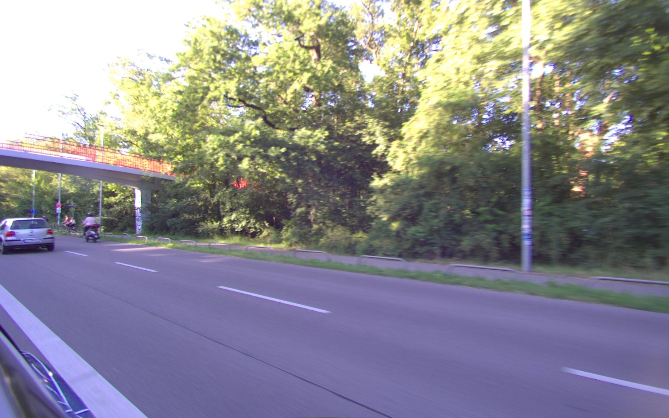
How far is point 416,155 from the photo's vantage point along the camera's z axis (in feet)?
49.3

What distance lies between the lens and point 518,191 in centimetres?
1195

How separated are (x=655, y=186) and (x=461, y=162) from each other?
5.03 meters

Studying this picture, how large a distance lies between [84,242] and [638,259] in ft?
80.1

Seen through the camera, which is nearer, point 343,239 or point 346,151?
point 343,239

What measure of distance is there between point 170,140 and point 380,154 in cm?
1416

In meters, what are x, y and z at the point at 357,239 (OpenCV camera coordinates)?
(1.25, 1.35, 15.43)

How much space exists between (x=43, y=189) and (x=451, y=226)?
67.6m

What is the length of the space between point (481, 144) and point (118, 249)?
1585 centimetres

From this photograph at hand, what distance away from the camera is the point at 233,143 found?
1361 cm

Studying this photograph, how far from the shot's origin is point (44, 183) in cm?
6135

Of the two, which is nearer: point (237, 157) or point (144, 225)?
point (237, 157)

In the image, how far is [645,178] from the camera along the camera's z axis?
389 inches

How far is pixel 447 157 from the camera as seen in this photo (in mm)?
12674

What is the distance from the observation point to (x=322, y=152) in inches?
584

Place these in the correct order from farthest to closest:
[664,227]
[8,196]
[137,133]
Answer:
[8,196]
[137,133]
[664,227]

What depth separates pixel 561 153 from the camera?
38.0ft

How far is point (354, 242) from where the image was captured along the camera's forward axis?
15096 mm

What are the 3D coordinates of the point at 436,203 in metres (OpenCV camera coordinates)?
(3.64, -0.14, 11.84)

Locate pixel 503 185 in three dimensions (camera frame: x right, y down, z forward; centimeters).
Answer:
(600, -74, 1195)

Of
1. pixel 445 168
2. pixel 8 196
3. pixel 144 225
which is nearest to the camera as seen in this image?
pixel 445 168

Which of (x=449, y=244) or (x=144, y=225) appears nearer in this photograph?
(x=449, y=244)

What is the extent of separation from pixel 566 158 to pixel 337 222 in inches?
362
